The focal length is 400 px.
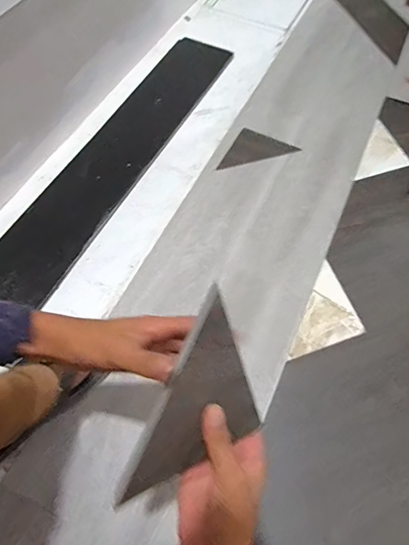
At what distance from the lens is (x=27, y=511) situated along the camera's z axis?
0.584 meters

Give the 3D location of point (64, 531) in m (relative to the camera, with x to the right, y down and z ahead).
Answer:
(-0.186, 0.344, 0.567)

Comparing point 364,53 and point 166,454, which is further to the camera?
point 364,53

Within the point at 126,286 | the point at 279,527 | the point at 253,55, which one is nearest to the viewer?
the point at 279,527

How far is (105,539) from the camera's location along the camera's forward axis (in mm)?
562

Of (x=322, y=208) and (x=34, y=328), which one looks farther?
(x=322, y=208)

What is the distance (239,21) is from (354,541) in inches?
50.17

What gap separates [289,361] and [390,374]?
6.55 inches

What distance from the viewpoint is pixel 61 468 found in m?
0.604

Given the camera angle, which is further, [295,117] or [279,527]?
[295,117]

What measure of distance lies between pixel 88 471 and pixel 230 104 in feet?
2.709

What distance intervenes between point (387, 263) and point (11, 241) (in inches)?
28.44

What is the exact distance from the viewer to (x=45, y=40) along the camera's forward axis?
2.390 ft

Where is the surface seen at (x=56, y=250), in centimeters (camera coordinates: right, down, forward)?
(-27.8, -4.3, 76.7)

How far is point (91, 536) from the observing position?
0.564 metres

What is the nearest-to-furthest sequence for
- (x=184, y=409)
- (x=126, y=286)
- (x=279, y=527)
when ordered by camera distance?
(x=184, y=409), (x=279, y=527), (x=126, y=286)

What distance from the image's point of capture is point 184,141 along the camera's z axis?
907mm

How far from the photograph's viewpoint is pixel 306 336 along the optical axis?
69.1 centimetres

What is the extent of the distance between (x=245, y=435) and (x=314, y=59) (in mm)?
1052

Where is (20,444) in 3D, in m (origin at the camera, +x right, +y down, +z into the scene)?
(-0.269, 0.251, 0.620)

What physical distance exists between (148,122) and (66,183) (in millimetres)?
244

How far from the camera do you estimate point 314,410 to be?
63.4 centimetres

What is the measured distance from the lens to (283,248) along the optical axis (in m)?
0.781
